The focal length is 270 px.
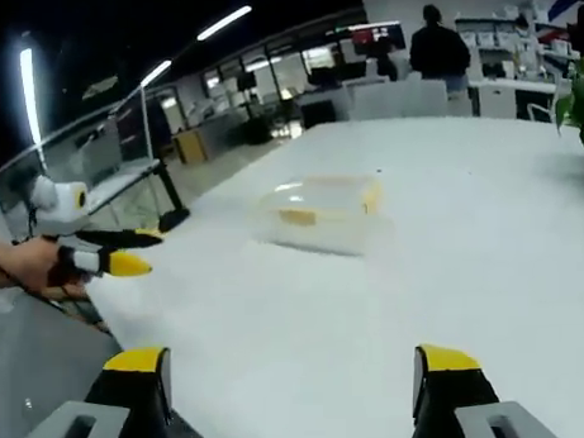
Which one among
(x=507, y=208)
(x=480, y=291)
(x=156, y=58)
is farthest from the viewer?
(x=156, y=58)

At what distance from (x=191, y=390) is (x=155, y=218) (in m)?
0.985

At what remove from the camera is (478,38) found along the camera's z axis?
2.902 m

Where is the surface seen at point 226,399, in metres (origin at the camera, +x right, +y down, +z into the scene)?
(-0.066, 0.182, 0.221)

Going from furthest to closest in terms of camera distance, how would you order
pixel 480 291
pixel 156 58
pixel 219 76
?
pixel 219 76 > pixel 156 58 > pixel 480 291

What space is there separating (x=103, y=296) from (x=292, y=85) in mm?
5304

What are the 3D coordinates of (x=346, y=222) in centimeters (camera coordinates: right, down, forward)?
(7.3, 0.4, 35.5)

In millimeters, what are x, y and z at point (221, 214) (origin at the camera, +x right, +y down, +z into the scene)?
(-170, -11, 630)

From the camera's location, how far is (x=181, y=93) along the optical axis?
4985 mm

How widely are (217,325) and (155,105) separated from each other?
5.829 meters

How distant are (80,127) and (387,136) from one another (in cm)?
575.6

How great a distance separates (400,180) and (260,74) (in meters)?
5.358

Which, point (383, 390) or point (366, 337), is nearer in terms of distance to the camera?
point (383, 390)

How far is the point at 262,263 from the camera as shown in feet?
1.350

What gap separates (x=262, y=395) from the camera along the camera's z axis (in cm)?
21.9

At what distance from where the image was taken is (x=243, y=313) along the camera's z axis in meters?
0.327

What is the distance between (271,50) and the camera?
469.5 centimetres

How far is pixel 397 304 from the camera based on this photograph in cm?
27.4

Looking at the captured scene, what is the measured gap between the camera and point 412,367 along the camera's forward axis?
203 mm

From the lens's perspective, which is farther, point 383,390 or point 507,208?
point 507,208

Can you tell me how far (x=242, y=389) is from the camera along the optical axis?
0.229 meters

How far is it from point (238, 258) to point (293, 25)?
5.553m
